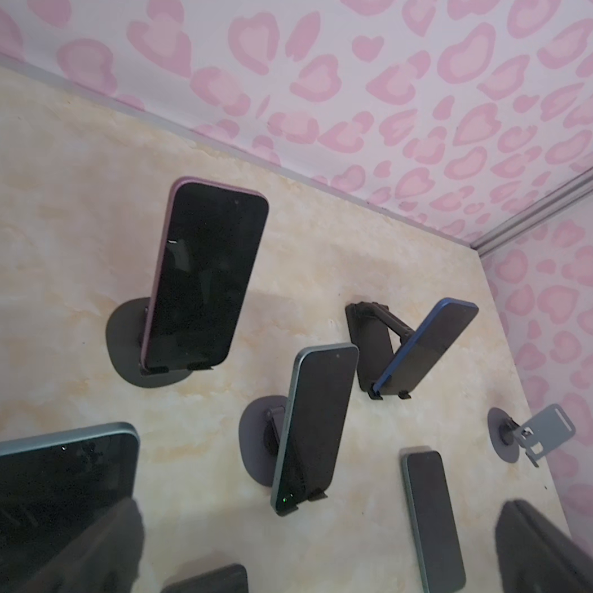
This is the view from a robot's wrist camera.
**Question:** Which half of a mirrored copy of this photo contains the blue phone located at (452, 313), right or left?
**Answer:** left

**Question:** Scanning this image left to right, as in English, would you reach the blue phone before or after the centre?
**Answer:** after

